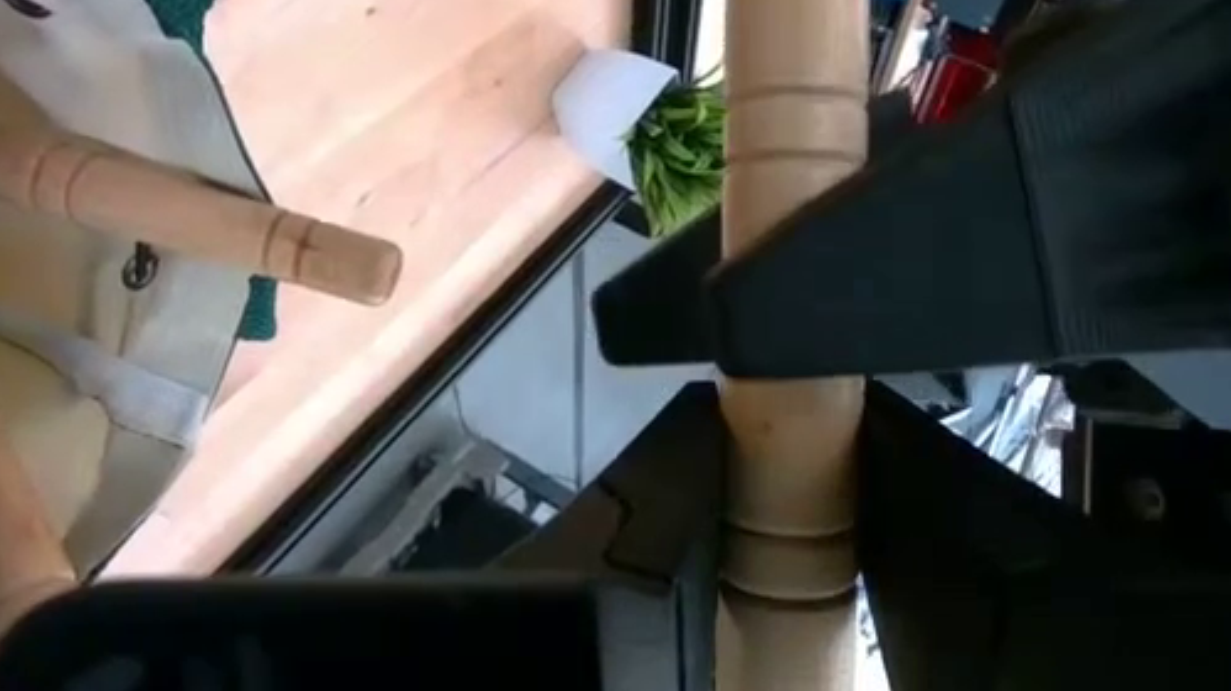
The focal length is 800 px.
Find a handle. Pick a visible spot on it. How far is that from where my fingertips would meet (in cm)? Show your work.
Where the fingertips would meet: pixel (777, 410), depth: about 10.9 cm
Handle: pixel (35, 169), depth: about 17.2 cm
Forward = object depth - fingertip depth = 17.2 - 10.9 = 6.3 cm
Right of the fingertips: about -15.5 cm
Down from the fingertips: about -4.1 cm
Total distance = sqrt(forward^2 + right^2 + down^2) = sqrt(6.3^2 + (-15.5)^2 + (-4.1)^2) = 17.2 cm
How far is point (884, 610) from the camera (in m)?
0.084
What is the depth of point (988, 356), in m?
0.084
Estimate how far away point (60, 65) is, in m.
0.160
